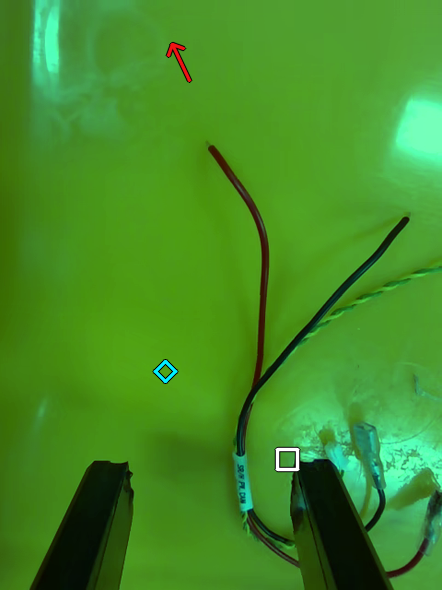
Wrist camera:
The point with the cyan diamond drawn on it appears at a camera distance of 11.4 cm.
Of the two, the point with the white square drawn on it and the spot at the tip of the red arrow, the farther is the point with the white square drawn on it.
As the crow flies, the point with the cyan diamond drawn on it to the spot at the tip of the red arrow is 8.9 cm.
